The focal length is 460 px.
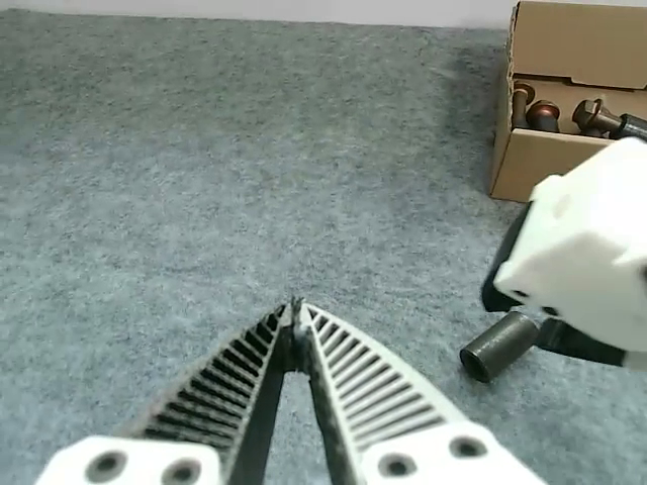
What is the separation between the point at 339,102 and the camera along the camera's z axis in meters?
0.354

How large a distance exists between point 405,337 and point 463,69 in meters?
0.250

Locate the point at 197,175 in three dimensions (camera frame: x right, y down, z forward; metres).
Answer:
(-0.085, -0.045, 0.310)

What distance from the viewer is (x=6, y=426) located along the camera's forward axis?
20.9 centimetres

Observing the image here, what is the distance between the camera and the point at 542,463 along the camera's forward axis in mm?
189

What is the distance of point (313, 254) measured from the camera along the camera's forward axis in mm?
263

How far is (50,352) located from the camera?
23.3cm

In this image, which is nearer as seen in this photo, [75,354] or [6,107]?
[75,354]

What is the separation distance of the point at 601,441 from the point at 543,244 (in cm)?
12.4

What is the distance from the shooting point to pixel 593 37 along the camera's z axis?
0.326m

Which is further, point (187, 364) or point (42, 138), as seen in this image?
point (42, 138)

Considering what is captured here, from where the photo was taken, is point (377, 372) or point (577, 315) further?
point (577, 315)

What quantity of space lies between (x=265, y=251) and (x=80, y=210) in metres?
0.128

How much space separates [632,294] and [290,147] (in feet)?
0.818

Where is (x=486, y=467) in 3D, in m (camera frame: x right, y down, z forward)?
(0.025, 0.035, 0.071)

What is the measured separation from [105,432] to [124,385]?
0.022 m

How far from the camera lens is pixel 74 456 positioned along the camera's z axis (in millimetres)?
72

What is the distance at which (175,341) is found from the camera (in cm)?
23.3

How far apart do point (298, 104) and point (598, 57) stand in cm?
22.2

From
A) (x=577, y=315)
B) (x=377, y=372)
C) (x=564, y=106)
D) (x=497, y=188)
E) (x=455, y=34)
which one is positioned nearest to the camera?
(x=377, y=372)

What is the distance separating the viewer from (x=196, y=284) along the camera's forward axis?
0.254 metres

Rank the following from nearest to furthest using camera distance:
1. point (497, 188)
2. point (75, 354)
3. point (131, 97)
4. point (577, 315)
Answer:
point (577, 315)
point (75, 354)
point (497, 188)
point (131, 97)

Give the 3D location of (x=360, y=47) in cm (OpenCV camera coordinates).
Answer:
(3.3, -17.0, 40.2)
